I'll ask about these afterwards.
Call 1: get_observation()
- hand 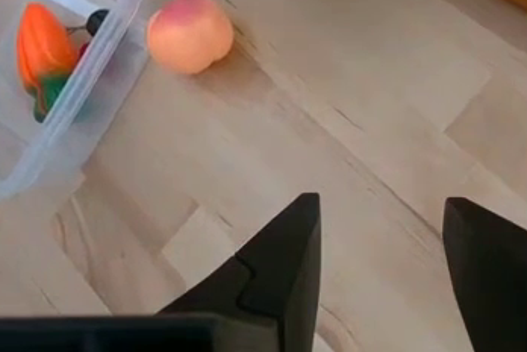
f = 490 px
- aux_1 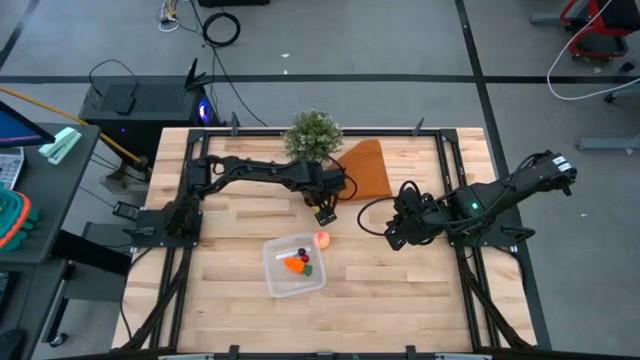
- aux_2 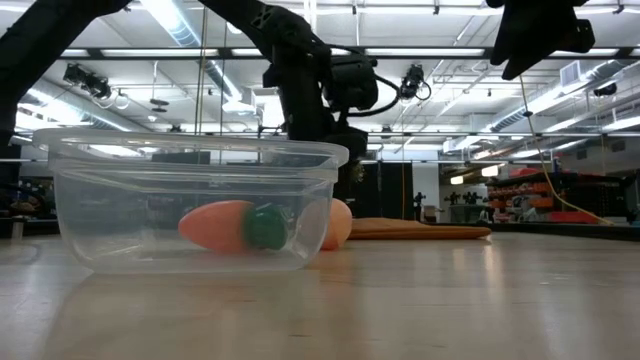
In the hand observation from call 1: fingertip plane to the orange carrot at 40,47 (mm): 226
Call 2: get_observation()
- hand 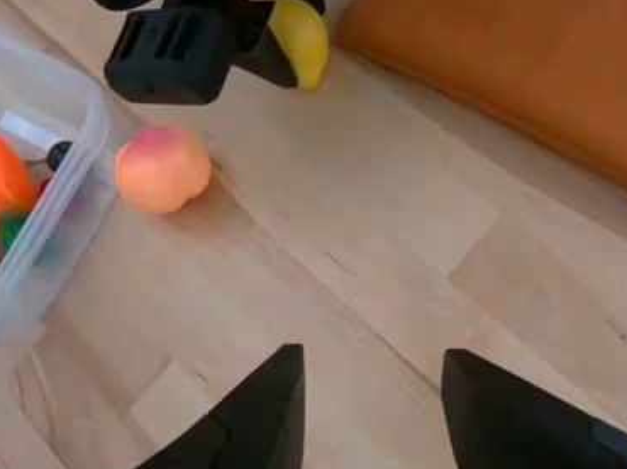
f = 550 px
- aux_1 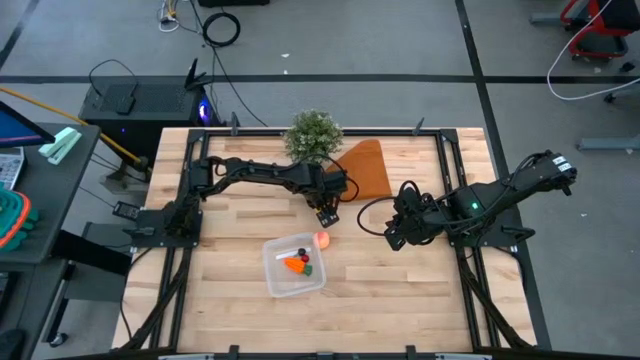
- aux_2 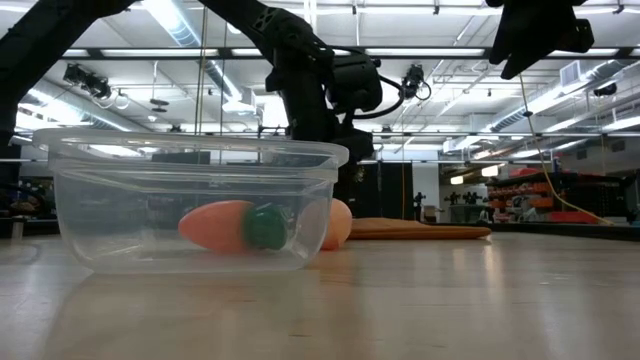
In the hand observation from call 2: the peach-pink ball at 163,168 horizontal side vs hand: left
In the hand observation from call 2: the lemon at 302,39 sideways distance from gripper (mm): left by 19
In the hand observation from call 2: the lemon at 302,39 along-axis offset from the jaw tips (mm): 240
